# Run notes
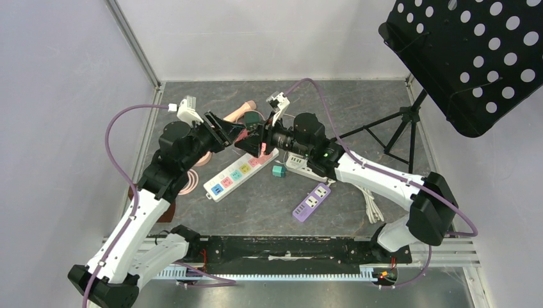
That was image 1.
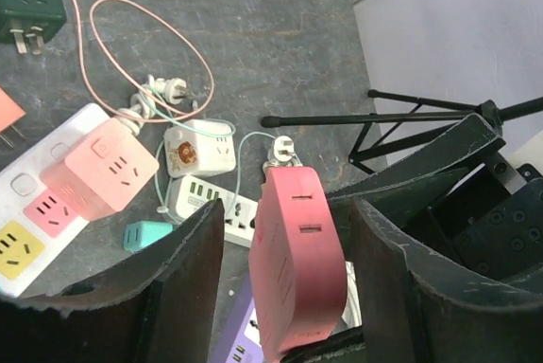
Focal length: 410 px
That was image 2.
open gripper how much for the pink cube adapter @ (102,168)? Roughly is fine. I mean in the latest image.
around 8 cm

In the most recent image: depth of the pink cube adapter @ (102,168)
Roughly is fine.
around 32 cm

